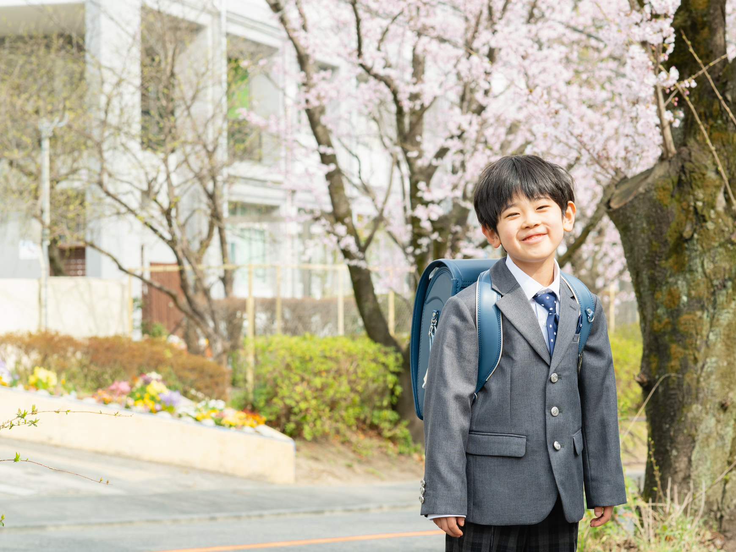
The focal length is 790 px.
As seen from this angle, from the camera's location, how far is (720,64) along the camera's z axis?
5.01 meters

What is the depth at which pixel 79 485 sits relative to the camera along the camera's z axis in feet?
26.1

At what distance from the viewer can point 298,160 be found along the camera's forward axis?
556 inches

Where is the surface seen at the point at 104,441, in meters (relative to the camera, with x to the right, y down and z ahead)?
(-3.01, 1.89, 9.10)

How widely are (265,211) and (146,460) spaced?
530 inches

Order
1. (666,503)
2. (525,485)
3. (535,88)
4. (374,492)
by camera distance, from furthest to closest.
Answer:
(374,492) → (535,88) → (666,503) → (525,485)

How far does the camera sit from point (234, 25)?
1872cm

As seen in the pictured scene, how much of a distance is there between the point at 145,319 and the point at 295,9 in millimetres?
8071

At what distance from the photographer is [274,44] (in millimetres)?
19811

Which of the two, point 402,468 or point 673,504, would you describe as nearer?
point 673,504

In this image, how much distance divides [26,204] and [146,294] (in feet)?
9.96

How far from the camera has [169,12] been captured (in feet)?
44.2

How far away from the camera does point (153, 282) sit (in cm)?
1360

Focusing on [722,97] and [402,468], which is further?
[402,468]

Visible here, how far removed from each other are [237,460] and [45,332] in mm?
4083

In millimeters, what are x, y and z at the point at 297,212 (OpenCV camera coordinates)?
(-1726, -1557, 19347)

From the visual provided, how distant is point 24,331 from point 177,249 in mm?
3112

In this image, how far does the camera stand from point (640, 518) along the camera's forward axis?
4.67 m

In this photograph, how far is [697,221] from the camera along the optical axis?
4792mm

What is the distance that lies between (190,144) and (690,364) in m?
10.2

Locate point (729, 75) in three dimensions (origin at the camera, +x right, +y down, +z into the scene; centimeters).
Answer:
(229, -127, 498)

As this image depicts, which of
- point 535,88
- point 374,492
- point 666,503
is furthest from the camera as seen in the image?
point 374,492

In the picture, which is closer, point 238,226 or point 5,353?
point 5,353
